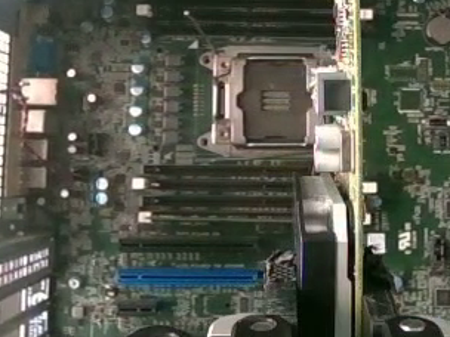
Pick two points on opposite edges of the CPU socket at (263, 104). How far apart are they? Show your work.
Actual size ≈ 7.4 cm
Edge pixels: (263, 156), (265, 46)
Apparent size = sqrt((265 - 263)^2 + (156 - 46)^2) = 110 px
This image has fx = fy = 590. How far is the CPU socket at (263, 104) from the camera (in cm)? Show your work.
Depth = focal length * actual size / apparent size = 590 * 7.4 / 110 = 39.7 cm
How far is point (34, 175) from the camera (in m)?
0.367
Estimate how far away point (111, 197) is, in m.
0.384
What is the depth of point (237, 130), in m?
0.386
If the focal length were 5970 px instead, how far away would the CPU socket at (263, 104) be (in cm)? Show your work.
Depth = focal length * actual size / apparent size = 5970 * 7.4 / 110 = 401.6 cm
